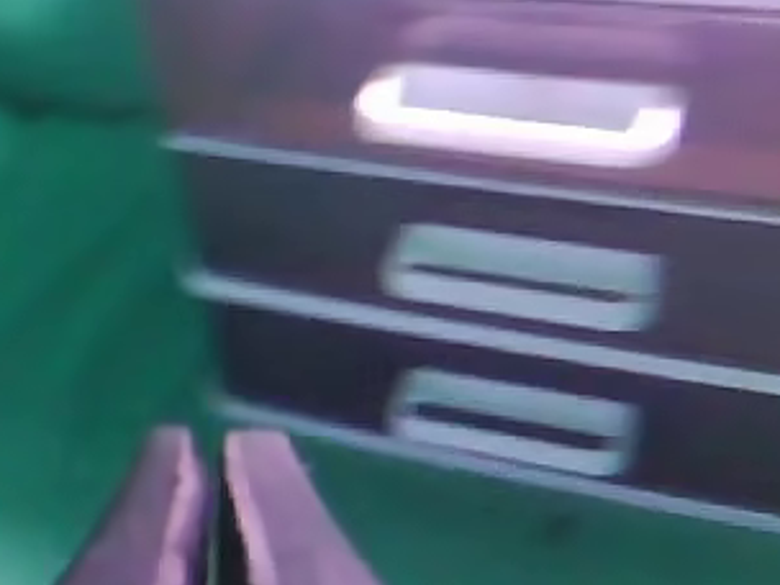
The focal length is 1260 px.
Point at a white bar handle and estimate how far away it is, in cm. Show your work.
Location: (517, 111)
Opposite edges: (355, 101), (682, 130)
Size in the image = √((682 − 355)² + (130 − 101)²) = 328 px
Real size ≈ 11.4 cm
Depth = focal length × real size ÷ size in the image = 1260 × 11.4 ÷ 328 = 43.8 cm
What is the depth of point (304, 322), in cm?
58.9
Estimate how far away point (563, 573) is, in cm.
56.5
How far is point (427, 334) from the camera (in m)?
0.557
